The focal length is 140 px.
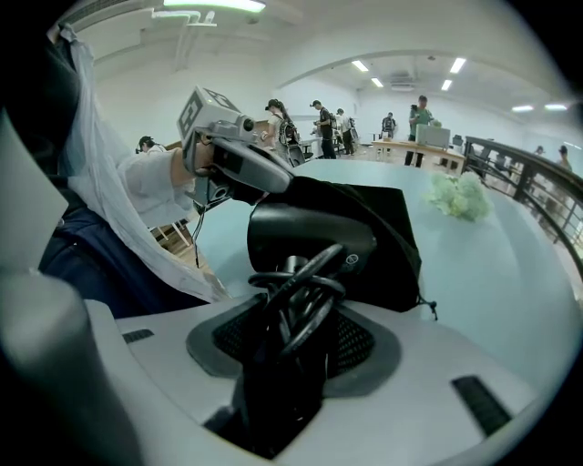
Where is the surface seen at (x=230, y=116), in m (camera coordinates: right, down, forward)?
(-0.083, -0.151, 0.142)

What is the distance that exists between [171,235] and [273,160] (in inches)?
108.03

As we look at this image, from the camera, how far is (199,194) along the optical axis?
0.587ft

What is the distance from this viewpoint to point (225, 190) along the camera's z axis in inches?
7.25

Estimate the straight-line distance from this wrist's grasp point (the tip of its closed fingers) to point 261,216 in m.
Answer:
0.07

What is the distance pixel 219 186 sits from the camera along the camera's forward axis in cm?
16.7

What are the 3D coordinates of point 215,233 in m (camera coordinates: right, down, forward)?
(-0.197, 0.009, 0.324)

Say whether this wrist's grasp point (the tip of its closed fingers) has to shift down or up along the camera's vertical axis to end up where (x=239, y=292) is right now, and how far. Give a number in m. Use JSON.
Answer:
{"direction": "down", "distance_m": 0.037}

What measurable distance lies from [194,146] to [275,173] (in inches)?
4.25

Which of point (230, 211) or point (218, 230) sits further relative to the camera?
point (230, 211)

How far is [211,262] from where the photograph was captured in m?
0.24

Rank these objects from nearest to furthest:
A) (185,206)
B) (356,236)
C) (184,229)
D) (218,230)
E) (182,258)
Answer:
1. (356,236)
2. (185,206)
3. (218,230)
4. (182,258)
5. (184,229)

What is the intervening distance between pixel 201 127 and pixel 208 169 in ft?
0.18

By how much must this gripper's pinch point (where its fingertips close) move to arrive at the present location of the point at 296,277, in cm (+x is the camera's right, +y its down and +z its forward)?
(0.9, -2.4, -2.5)

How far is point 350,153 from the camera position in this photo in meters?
4.38

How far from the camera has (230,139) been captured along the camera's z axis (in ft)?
0.47

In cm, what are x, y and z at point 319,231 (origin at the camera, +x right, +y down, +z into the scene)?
(2.1, 0.1, 10.7)

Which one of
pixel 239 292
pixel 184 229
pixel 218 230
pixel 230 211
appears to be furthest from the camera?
pixel 184 229

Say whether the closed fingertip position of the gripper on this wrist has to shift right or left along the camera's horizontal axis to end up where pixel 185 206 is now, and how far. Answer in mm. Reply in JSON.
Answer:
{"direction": "left", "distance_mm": 191}

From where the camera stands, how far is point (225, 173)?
0.14 metres

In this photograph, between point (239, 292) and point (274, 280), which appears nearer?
point (274, 280)

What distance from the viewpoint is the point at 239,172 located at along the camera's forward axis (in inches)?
5.36

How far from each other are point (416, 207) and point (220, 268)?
0.44 meters

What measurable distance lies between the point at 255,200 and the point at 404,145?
1992 mm

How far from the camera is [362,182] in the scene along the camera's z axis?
1.357 ft

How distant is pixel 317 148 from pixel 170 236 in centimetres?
454.8
